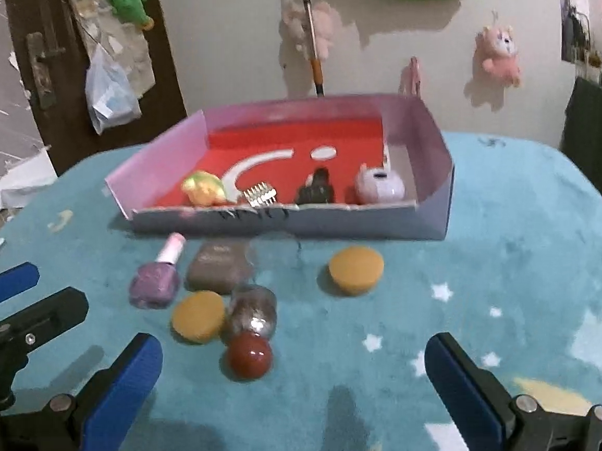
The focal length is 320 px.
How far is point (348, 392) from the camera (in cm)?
15.8
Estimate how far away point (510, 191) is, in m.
0.280
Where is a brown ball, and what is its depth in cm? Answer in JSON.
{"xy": [249, 356], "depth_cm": 16.3}
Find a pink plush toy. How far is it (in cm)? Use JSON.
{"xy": [498, 39], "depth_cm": 81.7}
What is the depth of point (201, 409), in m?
0.161
